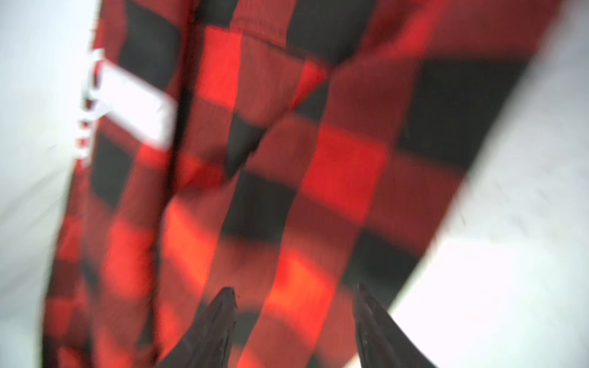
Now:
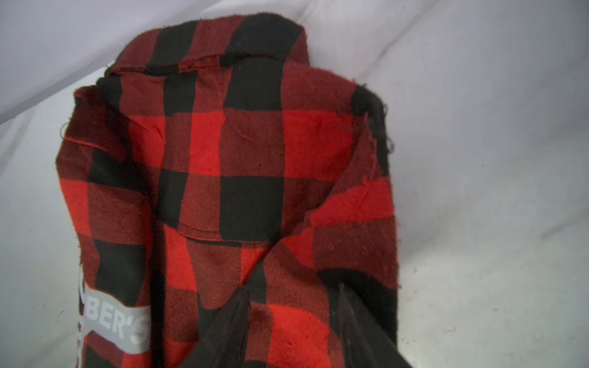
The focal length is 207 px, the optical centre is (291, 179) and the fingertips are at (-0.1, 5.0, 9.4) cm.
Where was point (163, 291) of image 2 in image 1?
[193, 99]
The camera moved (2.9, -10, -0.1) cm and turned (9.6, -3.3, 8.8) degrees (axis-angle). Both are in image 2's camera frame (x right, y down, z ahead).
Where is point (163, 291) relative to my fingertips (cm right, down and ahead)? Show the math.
In image 1: (193, 99)
Lens distortion: small, but non-square pixels can throw off triangulation
Depth ≈ 15.3 cm
Right of the camera ≈ -9.6 cm
Down from the camera ≈ 7.8 cm
Offset = (right, down, depth) − fingertips = (-9.6, 7.8, 15.3) − (-0.1, 5.0, 9.4) = (-9.5, 2.8, 5.9) cm
Between the fingers? no
